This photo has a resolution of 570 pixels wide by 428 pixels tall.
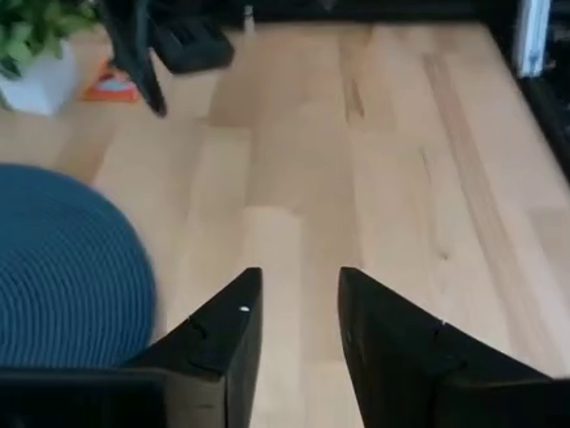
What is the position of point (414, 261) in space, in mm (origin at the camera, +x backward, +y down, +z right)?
(-334, 37, 99)

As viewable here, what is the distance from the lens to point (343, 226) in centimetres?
35.3

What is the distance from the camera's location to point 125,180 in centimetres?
37.7

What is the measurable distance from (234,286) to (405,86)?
0.44 m

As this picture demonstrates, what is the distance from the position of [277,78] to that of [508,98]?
24.9cm

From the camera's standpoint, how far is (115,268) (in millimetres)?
315

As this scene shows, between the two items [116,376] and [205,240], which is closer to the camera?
[116,376]

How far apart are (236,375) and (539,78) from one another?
53.2cm

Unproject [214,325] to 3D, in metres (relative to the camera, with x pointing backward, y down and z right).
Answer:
(-0.071, 0.019, -0.012)

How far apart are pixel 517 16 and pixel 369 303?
1.828 feet

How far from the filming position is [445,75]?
49.2 centimetres

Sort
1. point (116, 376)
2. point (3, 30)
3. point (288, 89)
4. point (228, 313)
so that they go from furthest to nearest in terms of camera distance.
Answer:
point (288, 89), point (3, 30), point (228, 313), point (116, 376)

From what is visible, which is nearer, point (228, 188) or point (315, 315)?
point (315, 315)

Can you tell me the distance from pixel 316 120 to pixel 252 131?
0.07 metres

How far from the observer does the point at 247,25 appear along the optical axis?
0.56 metres

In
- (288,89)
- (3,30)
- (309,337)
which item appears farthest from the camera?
(288,89)

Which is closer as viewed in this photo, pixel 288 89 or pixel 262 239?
pixel 262 239

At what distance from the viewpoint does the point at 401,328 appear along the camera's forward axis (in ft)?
0.25

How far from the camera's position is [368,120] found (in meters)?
0.44

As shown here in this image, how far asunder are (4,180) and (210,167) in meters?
0.19

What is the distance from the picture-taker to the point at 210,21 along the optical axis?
301 millimetres

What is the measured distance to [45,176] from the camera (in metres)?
0.37

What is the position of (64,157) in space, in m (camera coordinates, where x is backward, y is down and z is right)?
(-0.393, -0.055, -0.213)
